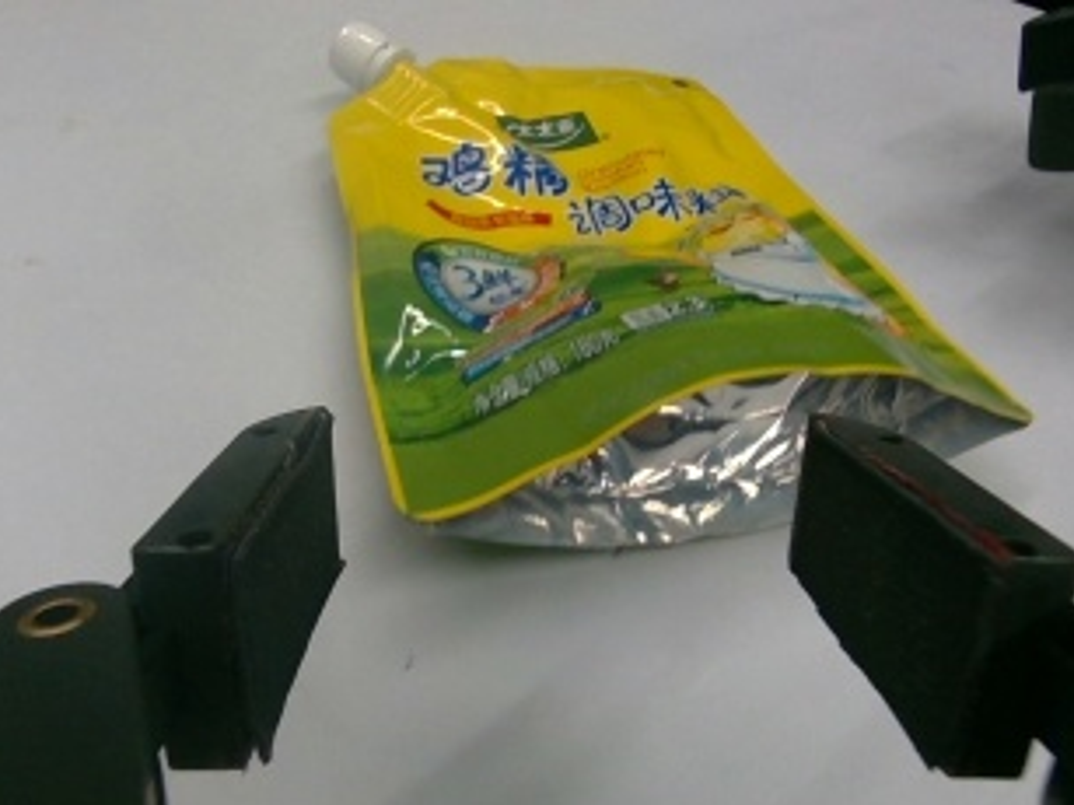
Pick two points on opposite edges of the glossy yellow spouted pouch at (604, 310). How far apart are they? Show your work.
True size ≈ 14.8 cm
Endpoints: (353, 281), (961, 353)
Size in pixels = √((961 − 353)² + (353 − 281)²) = 612 px
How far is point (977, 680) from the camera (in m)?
0.069
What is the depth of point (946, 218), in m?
0.256
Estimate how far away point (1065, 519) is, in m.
0.180
